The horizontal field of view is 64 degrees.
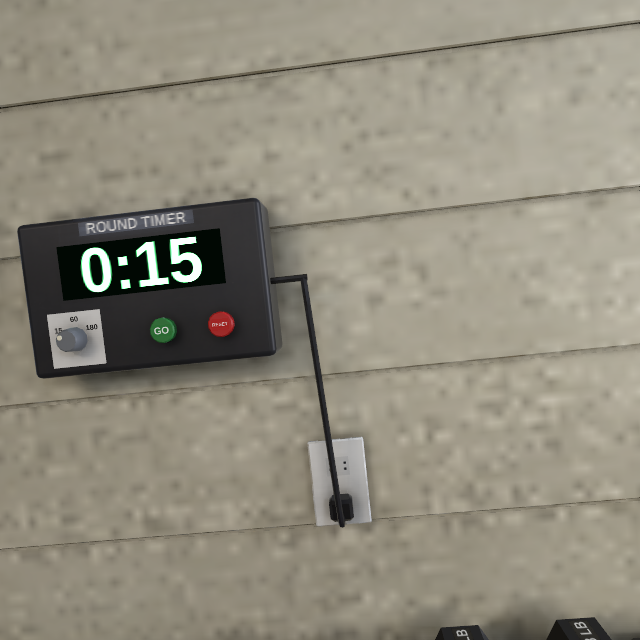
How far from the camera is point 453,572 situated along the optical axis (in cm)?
68.2

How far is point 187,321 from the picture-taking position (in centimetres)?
60.9

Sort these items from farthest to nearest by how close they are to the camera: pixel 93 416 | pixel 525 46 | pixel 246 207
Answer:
1. pixel 93 416
2. pixel 525 46
3. pixel 246 207

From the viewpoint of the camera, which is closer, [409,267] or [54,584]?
[409,267]

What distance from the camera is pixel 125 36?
66.5 cm

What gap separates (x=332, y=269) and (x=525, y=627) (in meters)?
0.541

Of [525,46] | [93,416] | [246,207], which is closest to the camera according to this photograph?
[246,207]

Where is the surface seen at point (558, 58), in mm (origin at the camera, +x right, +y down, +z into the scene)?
(300, -329, 640)

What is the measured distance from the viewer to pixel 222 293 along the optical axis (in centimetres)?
60.5

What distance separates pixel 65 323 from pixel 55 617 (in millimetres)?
430

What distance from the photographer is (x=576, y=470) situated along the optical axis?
664 mm

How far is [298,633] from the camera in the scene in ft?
2.285

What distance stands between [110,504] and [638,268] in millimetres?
765

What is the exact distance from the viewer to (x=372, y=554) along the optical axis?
68.8 centimetres

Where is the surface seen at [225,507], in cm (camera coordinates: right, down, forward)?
(-12.8, 25.5, 69.2)

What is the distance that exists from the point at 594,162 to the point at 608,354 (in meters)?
0.245

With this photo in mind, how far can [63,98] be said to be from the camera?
673 millimetres

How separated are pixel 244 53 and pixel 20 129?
317 millimetres

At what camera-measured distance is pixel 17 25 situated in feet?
2.207

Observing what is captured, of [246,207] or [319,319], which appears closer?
[246,207]

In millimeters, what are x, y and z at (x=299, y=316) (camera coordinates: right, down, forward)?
(-27, -5, 673)

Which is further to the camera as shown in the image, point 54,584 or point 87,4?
point 54,584

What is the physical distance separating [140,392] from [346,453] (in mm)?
289
